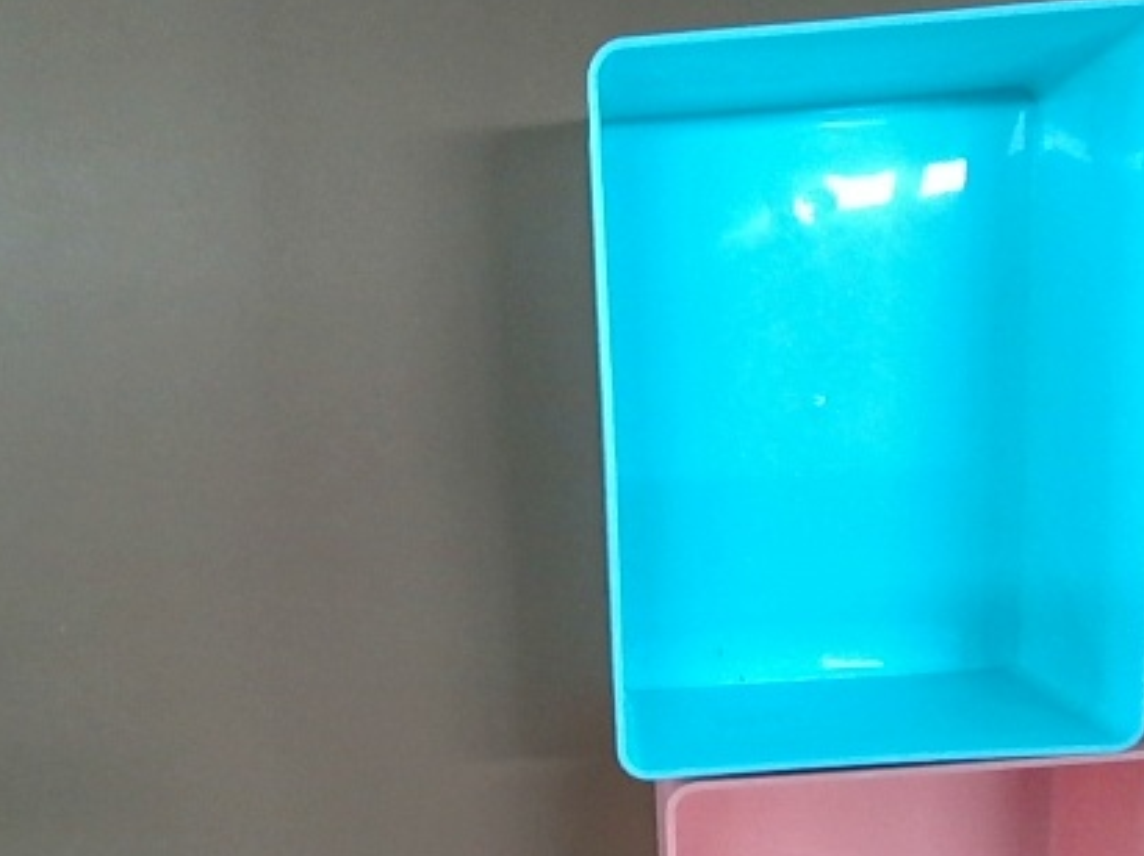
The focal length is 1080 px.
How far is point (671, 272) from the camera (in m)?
0.55
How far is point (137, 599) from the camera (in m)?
0.59
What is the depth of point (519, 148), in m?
0.54
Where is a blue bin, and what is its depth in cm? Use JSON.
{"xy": [887, 236], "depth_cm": 54.2}
